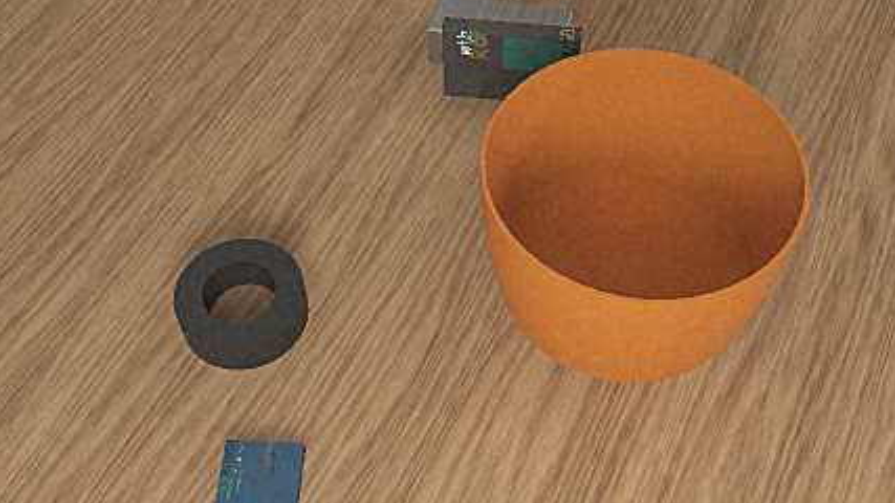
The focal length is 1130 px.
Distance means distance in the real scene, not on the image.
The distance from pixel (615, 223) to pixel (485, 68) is 10.4 centimetres.
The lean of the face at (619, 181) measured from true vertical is 88°.
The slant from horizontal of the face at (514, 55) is 90°.
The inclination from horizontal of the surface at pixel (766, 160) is 86°.
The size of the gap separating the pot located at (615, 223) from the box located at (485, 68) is 3.7 centimetres.
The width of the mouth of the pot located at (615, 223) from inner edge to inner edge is 13.0 centimetres.
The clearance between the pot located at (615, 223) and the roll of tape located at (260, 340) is 8.3 centimetres.
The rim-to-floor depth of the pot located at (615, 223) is 7.4 centimetres.
